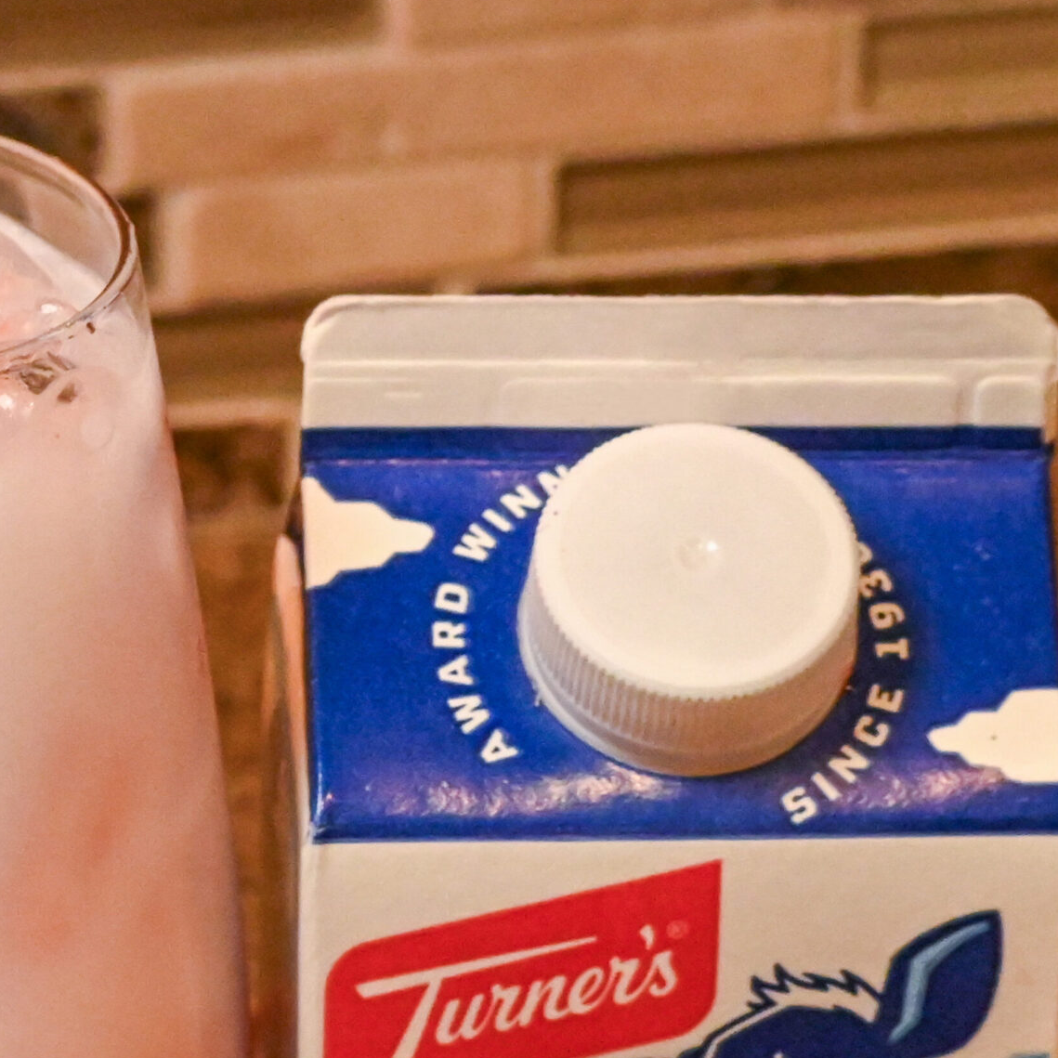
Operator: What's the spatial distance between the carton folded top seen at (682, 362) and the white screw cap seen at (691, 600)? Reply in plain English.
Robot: Estimated: 1.2in.
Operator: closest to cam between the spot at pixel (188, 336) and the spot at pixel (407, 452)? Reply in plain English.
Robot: The spot at pixel (407, 452) is closer.
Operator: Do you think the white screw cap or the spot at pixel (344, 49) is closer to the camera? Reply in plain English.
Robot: Going with the white screw cap.
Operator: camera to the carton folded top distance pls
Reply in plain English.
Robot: Around 15.6in.
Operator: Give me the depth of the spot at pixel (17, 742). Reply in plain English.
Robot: Looks like 13.9in.
